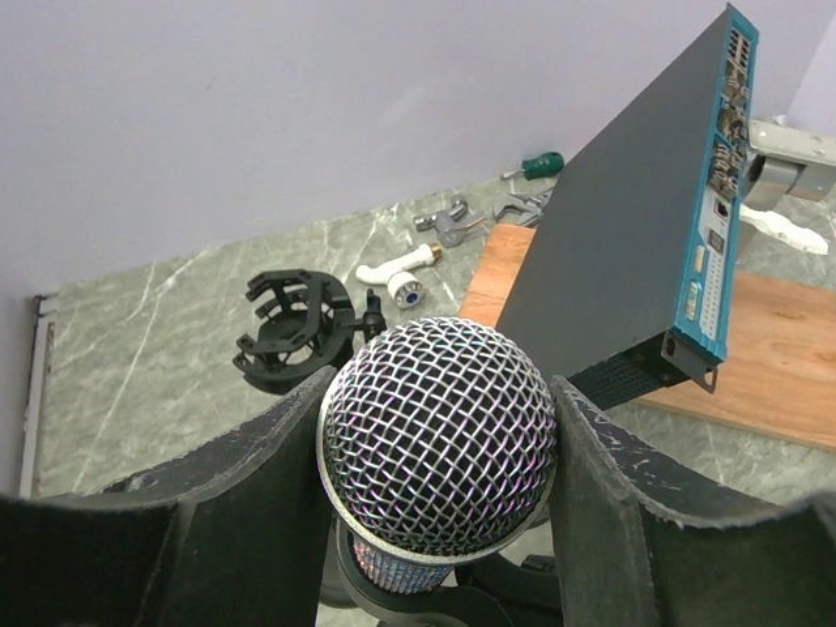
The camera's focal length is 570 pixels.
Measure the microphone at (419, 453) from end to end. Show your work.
Physical size ≈ 5.2 cm
Opposite edges: (332, 503), (545, 382)
Size in the image = √((545 − 332)² + (503 − 382)²) = 245 px
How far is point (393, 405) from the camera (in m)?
0.112
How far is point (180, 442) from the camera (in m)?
0.583
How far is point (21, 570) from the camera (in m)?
0.045
